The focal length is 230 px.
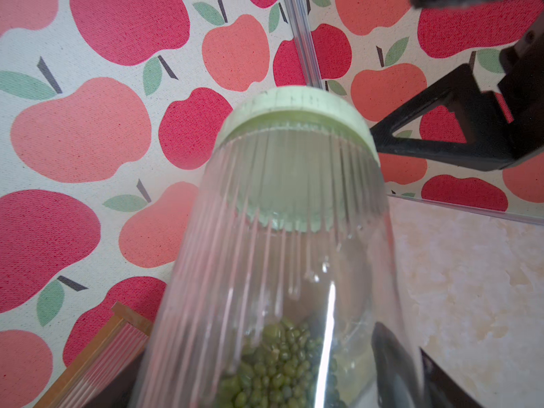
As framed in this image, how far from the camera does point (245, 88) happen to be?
1.830 feet

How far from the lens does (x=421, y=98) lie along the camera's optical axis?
5.73 inches

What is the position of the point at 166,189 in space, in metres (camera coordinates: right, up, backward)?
(-0.215, 0.029, -0.476)

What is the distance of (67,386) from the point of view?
0.252 metres

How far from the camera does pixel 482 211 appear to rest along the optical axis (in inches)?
21.50

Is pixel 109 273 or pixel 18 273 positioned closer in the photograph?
pixel 18 273

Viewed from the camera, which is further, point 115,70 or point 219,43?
point 219,43

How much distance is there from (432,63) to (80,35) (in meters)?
0.647

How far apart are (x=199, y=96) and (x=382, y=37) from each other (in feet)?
1.403

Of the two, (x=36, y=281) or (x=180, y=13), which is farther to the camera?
(x=180, y=13)

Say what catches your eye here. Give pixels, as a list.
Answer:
- wide jar (284, 264)

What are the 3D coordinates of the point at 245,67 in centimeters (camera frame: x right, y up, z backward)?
(-6.2, 30.9, -54.7)

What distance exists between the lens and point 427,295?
44.6cm

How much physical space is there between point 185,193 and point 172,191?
2.6 centimetres

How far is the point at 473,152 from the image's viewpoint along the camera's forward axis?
0.127 m

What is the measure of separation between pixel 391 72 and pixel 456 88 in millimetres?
483

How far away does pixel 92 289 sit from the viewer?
0.412 meters

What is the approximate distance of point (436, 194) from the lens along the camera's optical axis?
0.641 metres
